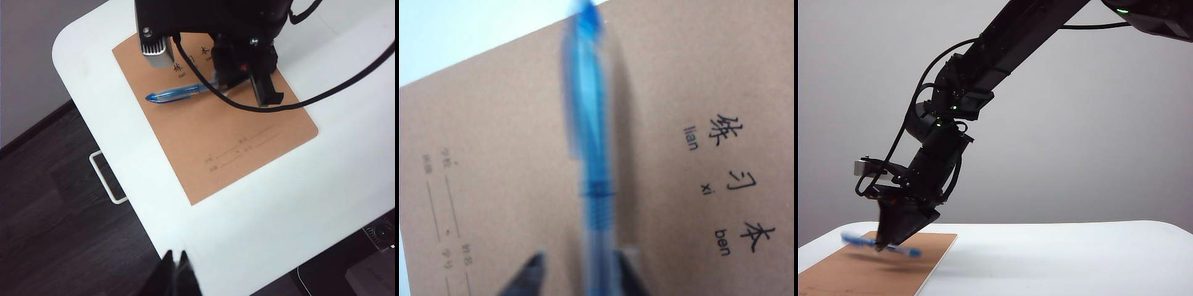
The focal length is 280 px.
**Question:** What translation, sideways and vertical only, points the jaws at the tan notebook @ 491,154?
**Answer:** Left 1.9 inches / up 0.2 inches.

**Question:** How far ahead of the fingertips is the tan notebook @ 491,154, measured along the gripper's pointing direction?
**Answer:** 2.2 inches.

